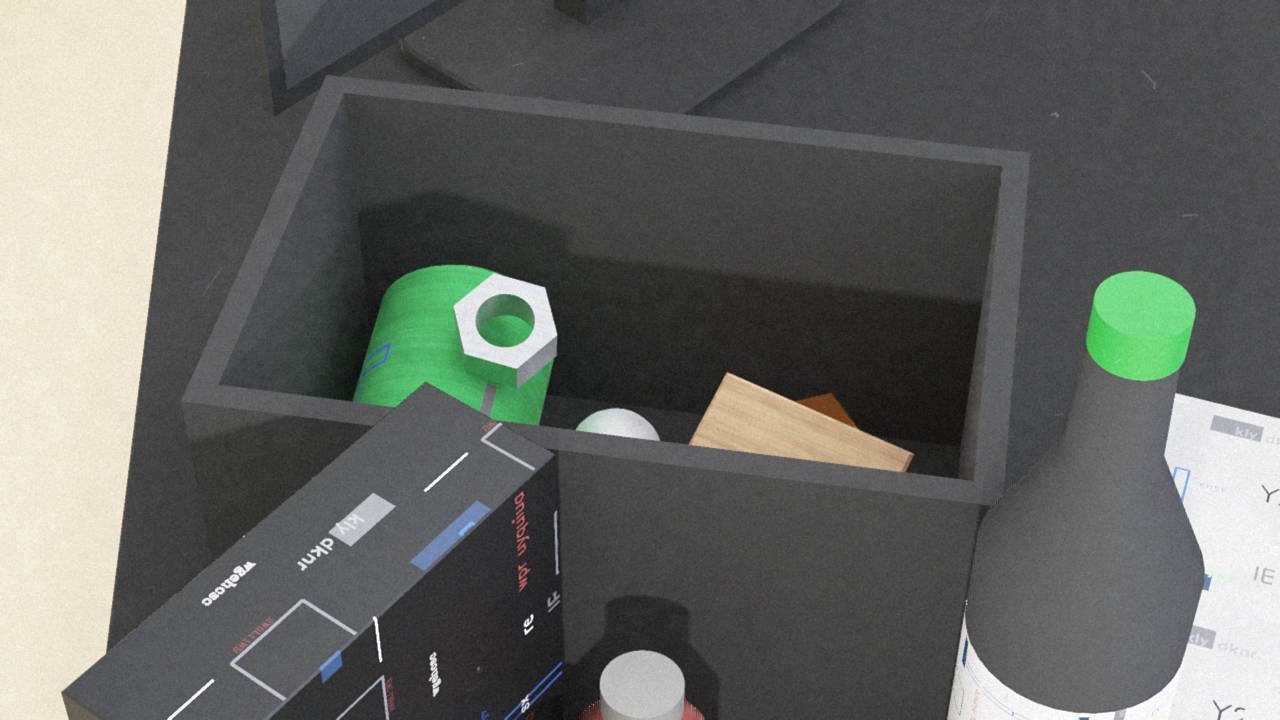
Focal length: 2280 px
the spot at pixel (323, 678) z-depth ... 71.7 centimeters.
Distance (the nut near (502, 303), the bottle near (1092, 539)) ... 31.3 centimeters.
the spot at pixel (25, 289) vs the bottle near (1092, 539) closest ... The bottle near (1092, 539).
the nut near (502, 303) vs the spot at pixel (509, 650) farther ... The nut near (502, 303).
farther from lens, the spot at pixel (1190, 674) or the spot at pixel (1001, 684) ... The spot at pixel (1190, 674).
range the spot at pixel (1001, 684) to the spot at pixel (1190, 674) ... 20.5 centimeters.
